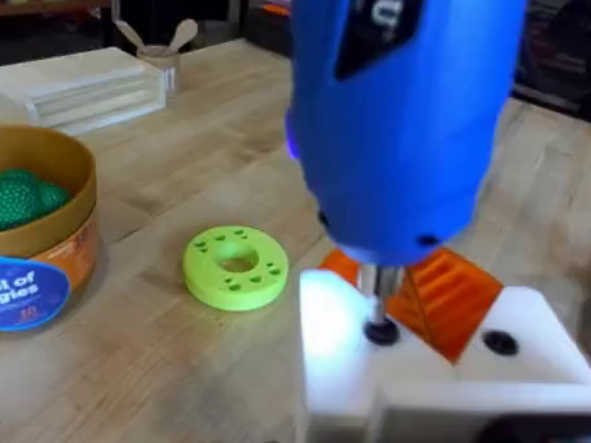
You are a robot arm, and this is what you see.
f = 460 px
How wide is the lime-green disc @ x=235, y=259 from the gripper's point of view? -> roughly 0.084 m
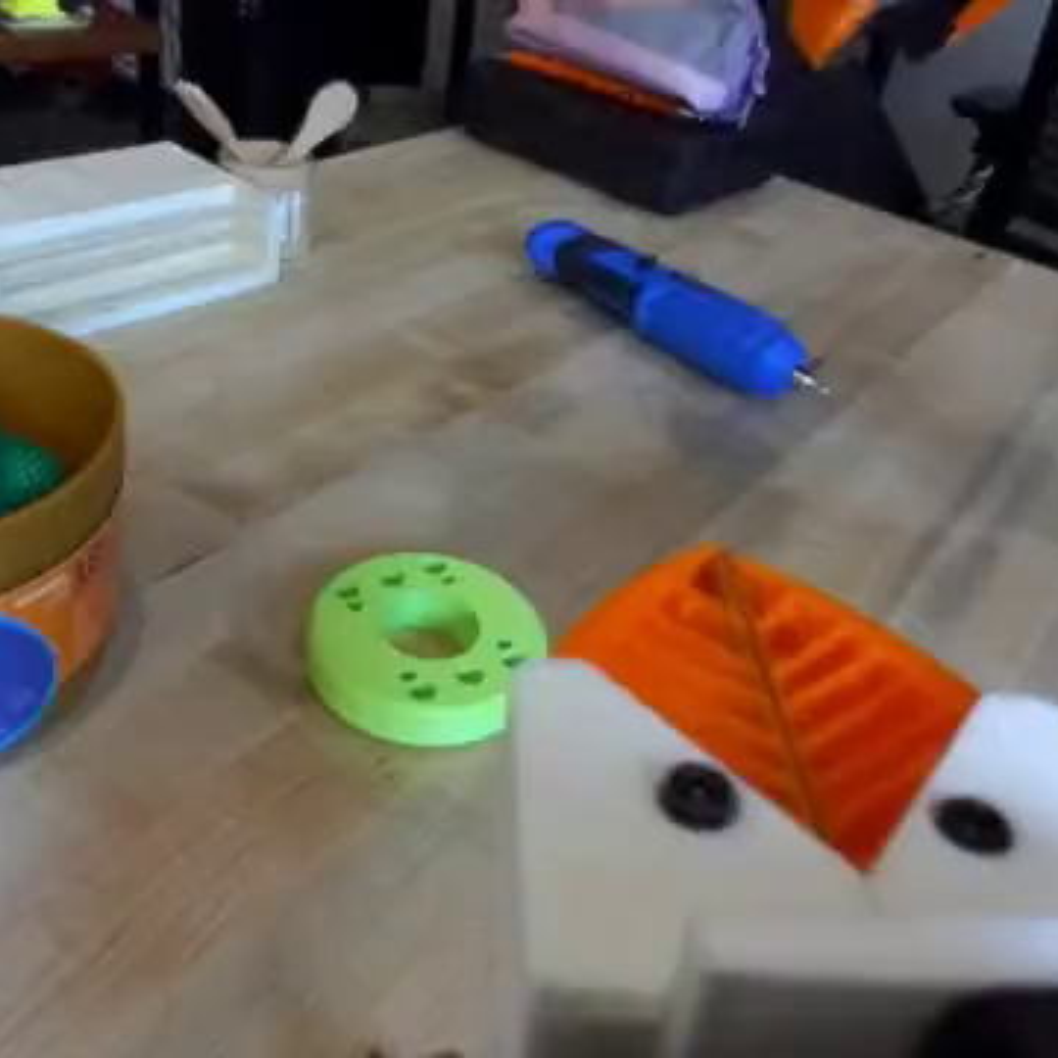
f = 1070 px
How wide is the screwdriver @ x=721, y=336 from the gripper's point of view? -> roughly 0.043 m
